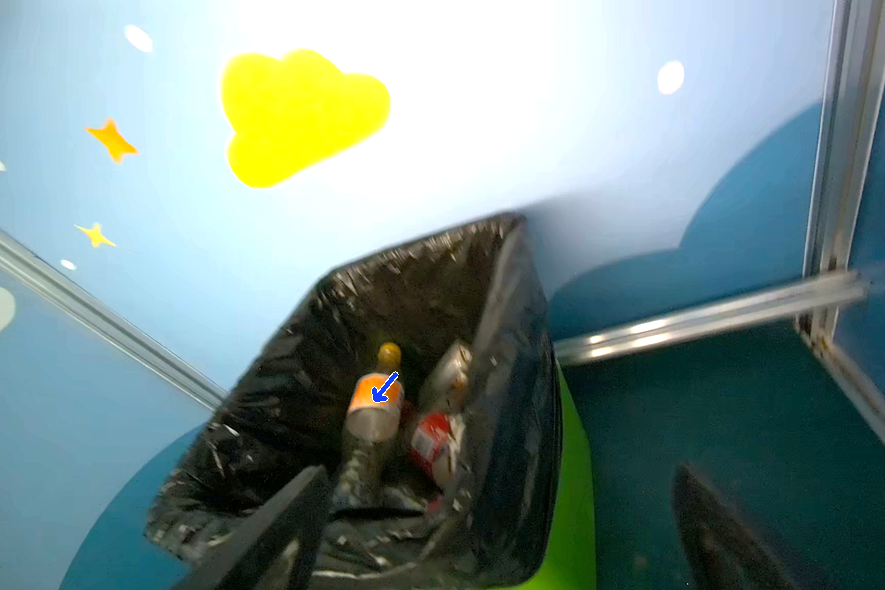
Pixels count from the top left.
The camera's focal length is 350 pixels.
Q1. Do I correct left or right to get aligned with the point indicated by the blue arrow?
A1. My answer: left.

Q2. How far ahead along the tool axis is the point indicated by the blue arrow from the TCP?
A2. 9.6 in along the approach axis.

